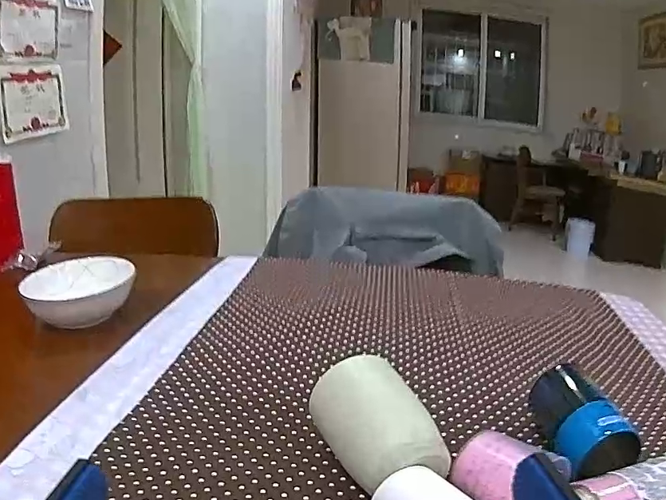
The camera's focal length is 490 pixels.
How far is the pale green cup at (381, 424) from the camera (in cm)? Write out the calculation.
Actual size: about 7.3 cm
Endpoints: (336, 456), (419, 399)
Size in pixels = sqrt((419 - 336)^2 + (456 - 399)^2) = 101 px
Distance from the camera = focal length * actual size / size in pixels = 490 * 7.3 / 101 = 35.4 cm
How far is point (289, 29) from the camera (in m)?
2.338
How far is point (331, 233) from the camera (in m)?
1.043
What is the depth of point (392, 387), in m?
0.360
